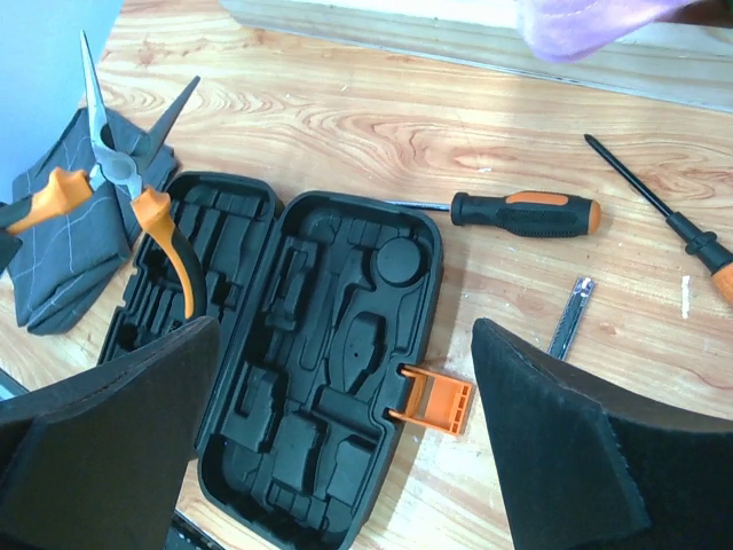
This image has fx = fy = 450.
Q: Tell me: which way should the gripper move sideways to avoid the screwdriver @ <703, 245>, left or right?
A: left
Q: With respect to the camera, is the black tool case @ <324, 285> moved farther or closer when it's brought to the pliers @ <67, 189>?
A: closer
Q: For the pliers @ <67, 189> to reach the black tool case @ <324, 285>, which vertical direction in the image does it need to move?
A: down
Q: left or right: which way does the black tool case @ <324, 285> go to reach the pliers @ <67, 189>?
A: left
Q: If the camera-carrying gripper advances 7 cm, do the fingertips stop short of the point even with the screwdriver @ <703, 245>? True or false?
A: true
